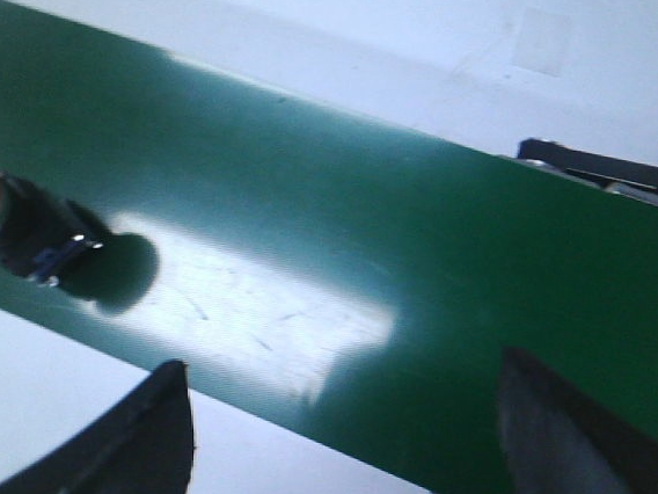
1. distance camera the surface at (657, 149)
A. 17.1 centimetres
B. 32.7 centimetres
B. 32.7 centimetres
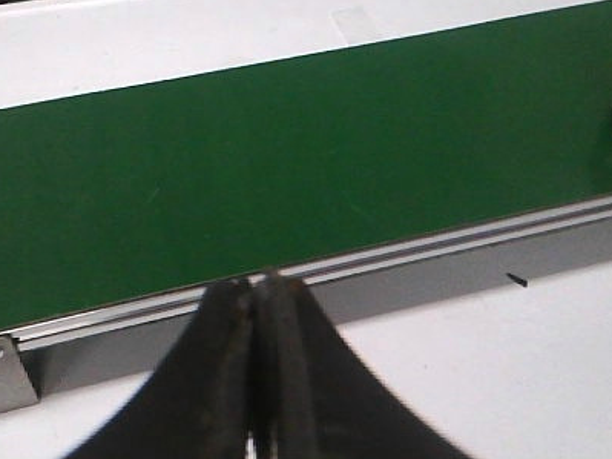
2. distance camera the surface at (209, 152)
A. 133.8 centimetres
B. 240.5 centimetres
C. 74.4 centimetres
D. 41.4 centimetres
D. 41.4 centimetres
